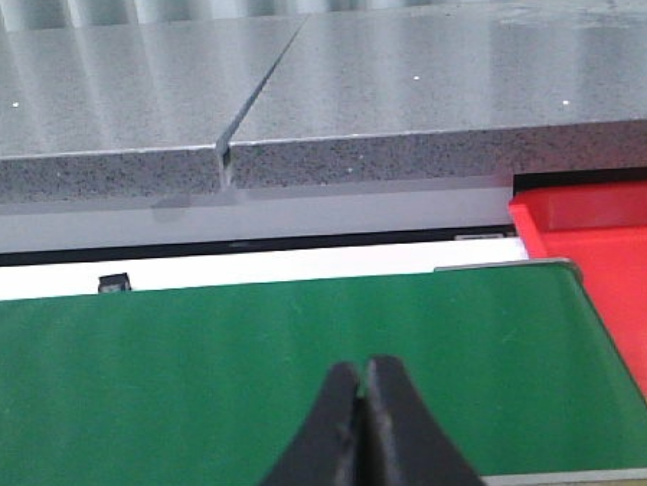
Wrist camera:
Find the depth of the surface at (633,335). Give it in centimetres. 42.6 centimetres
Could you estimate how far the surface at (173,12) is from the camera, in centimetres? 112.0 centimetres
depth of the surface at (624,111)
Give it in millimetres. 516 millimetres
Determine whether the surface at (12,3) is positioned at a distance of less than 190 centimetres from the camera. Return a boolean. True
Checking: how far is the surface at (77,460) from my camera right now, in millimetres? 286 millimetres
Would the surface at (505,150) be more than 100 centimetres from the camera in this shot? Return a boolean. False
